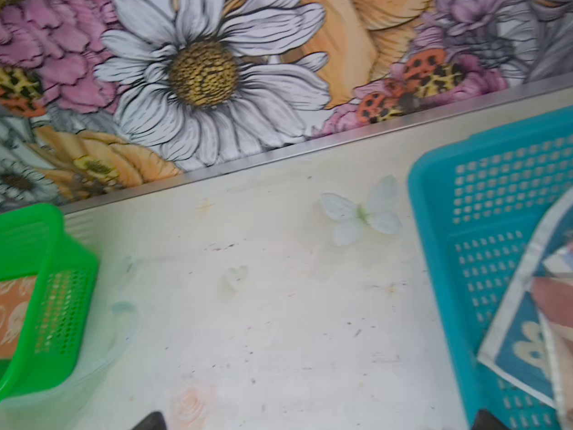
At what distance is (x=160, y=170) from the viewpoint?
0.59m

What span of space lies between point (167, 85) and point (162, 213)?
0.612ft

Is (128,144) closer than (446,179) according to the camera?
No

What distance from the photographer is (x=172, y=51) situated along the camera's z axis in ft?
1.35

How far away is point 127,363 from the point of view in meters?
0.42

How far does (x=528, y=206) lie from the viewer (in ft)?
1.01

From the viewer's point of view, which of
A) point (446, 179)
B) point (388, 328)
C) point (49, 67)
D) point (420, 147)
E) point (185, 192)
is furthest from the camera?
point (185, 192)

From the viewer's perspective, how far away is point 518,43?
0.38 metres

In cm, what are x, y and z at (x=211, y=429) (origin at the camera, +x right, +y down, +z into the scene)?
(-8.6, 23.1, 33.9)

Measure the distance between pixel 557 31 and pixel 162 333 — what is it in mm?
615

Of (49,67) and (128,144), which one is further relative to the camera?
(128,144)

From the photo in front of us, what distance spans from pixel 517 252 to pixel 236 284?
0.34m

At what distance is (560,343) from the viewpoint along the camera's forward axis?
24.4 centimetres

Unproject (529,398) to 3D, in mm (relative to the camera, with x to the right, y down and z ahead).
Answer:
(221, 155, 240)

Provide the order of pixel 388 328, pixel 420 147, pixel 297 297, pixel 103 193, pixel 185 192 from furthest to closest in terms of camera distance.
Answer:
pixel 103 193, pixel 185 192, pixel 420 147, pixel 297 297, pixel 388 328

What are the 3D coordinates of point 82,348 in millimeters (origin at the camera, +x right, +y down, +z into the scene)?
(-296, 186, 465)

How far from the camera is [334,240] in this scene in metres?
0.39

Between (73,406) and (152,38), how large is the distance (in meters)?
0.46

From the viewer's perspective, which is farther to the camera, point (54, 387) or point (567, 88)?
point (54, 387)

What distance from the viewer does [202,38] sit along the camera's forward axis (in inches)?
15.61

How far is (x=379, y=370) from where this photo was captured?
0.30m

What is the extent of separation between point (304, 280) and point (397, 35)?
0.30m

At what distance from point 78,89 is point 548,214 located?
23.43 inches
